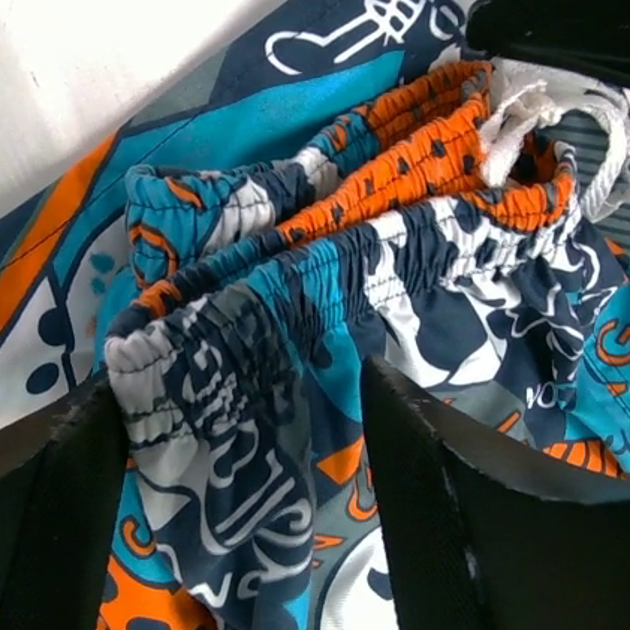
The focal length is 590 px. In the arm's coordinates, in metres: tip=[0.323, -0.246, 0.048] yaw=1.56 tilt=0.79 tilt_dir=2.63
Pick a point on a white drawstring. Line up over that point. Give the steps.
White drawstring: at (533, 95)
Spot straight below the gripper: (241, 367)
Gap right in the picture: about 0.093 m
Gap up in the picture: about 0.070 m
Picture right, in the arm's axes = (cos(yaw), sin(yaw)) = (cos(1.56), sin(1.56)) = (0.011, 1.000)
Picture up, in the arm's axes = (-sin(yaw), cos(yaw)) = (-1.000, 0.011)
Move = gap right * picture right + gap up * picture up = 0.093 * (0.011, 1.000) + 0.070 * (-1.000, 0.011) = (-0.069, 0.094) m
Goal = tip + move = (0.323, -0.246) + (-0.069, 0.094) = (0.254, -0.152) m
Distance to move = sqrt((-0.069)^2 + 0.094^2) = 0.117 m
Lined up already (within 0.02 m)? 0.117 >= 0.02, so no
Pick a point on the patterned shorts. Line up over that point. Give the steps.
Patterned shorts: at (482, 289)
Spot straight below the gripper: (241, 367)
Gap right in the picture: about 0.080 m
Gap up in the picture: about 0.013 m
Picture right, in the arm's axes = (cos(yaw), sin(yaw)) = (cos(1.56), sin(1.56)) = (0.011, 1.000)
Picture up, in the arm's axes = (-sin(yaw), cos(yaw)) = (-1.000, 0.011)
Move = gap right * picture right + gap up * picture up = 0.080 * (0.011, 1.000) + 0.013 * (-1.000, 0.011) = (-0.012, 0.080) m
Goal = tip + move = (0.323, -0.246) + (-0.012, 0.080) = (0.311, -0.166) m
Distance to move = sqrt((-0.012)^2 + 0.080^2) = 0.081 m
Lined up already (within 0.02 m)? 0.081 >= 0.02, so no
